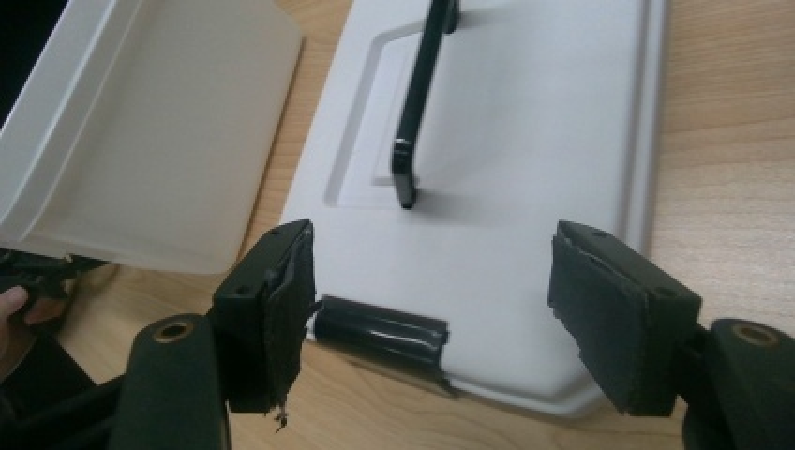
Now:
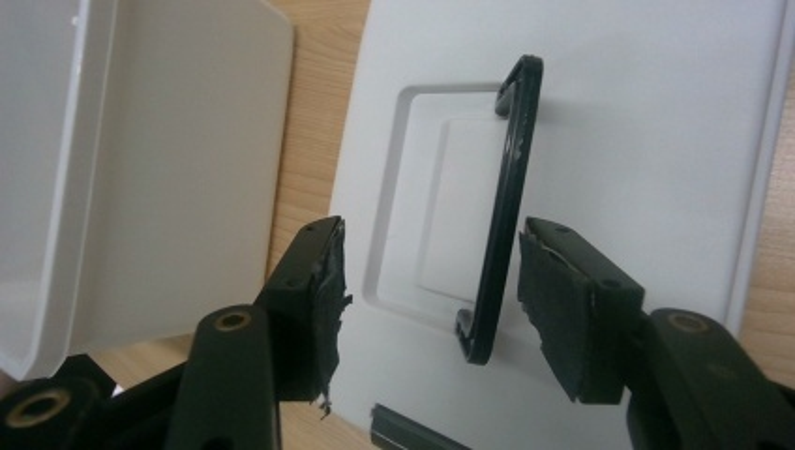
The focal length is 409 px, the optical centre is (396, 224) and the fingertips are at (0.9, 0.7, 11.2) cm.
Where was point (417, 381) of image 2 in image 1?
[379, 270]
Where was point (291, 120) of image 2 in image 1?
[290, 103]
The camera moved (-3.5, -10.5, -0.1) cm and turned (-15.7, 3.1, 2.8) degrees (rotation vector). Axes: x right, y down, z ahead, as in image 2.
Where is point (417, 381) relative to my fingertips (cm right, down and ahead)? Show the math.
Match in image 1: (379, 270)
Lens distortion: small
Corrected for the turn = (379, 270) rotated by (15.7, -3.1, -2.8) degrees = (356, 158)
Disparity in y = 158 - 381 = -223 px
Pixels from centre = 158 - 224 = -66 px
Depth = (focal length * move down - pixels from centre * move ahead) / disparity = (409 * (-10.5) - (-66) * (-0.1)) / (-223) = (-4294.5 - 6.6) / (-223) = -4301.1 / (-223) = 19.3 cm
Right of the camera = (x - centre x) * depth / focal length = (417 - 396) * 19.3 / 409 = 1.0 cm
Down from the camera = (y - centre y) * depth / focal length = (381 - 224) * 19.3 / 409 = 7.4 cm
From the fingertips = (right, down, depth) - fingertips = (1.0, 7.4, 19.3) - (0.9, 0.7, 11.2) = (0.1, 6.7, 8.1) cm
Would the fingertips close on that exact spot? no
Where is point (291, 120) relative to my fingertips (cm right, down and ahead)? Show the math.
Match in image 1: (290, 103)
Lens distortion: small
Corrected for the turn = (290, 103) rotated by (15.7, -3.1, -2.8) degrees = (240, -30)
Disparity in y = -30 - 120 = -150 px
Pixels from centre = -30 - 224 = -254 px
Depth = (focal length * move down - pixels from centre * move ahead) / disparity = (409 * (-10.5) - (-254) * (-0.1)) / (-150) = (-4294.5 - 25.4) / (-150) = -4319.9 / (-150) = 28.8 cm
Right of the camera = (x - centre x) * depth / focal length = (291 - 396) * 28.8 / 409 = -7.4 cm
Down from the camera = (y - centre y) * depth / focal length = (120 - 224) * 28.8 / 409 = -7.3 cm
From the fingertips = (right, down, depth) - fingertips = (-7.4, -7.3, 28.8) - (0.9, 0.7, 11.2) = (-8.3, -8.0, 17.6) cm
Would the fingertips close on that exact spot? no
